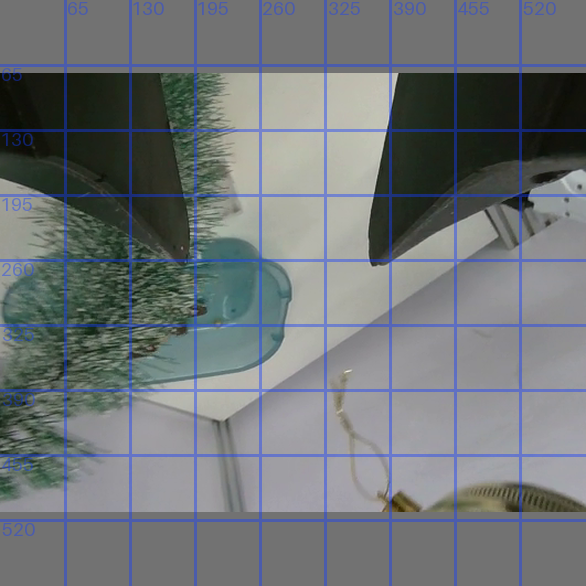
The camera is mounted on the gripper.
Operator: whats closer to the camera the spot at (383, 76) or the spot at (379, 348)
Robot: spot at (383, 76)
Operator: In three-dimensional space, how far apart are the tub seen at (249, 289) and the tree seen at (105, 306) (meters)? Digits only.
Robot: 0.496
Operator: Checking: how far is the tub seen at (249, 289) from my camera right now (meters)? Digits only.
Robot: 0.697
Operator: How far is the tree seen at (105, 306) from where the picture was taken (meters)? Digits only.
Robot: 0.202
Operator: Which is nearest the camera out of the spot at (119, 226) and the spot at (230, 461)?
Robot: spot at (119, 226)
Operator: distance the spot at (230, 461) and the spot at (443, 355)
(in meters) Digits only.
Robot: 0.516
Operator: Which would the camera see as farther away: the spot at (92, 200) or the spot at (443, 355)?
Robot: spot at (443, 355)
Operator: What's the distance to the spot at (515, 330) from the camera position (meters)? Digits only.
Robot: 0.732
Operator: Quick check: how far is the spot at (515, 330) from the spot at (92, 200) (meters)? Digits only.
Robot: 0.771
